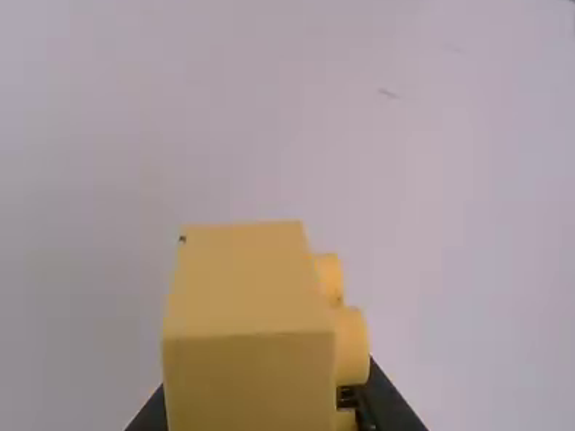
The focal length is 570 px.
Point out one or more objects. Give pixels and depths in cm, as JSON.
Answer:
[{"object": "yellow block", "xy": [249, 404], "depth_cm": 6.2}]

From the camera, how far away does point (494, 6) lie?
315 mm

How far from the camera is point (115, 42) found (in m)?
0.263

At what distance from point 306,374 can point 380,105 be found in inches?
9.38

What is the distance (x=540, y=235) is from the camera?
0.937 feet

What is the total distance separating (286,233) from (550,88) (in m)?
0.275

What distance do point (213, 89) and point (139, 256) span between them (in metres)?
0.086

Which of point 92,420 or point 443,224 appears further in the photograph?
point 443,224

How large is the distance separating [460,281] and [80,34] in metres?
0.214

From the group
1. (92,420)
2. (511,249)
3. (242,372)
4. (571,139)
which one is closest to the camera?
(242,372)

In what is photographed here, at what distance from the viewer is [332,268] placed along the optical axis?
0.079 m

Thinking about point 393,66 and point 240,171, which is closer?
point 240,171

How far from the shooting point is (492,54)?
1.005 ft

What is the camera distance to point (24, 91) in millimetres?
249

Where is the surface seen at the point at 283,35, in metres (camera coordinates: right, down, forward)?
(-0.002, -0.091, 0.282)

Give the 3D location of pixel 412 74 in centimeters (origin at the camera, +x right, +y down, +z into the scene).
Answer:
(6.5, -7.3, 29.3)

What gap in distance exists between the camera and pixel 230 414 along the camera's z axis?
63mm

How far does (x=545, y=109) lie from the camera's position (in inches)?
11.99
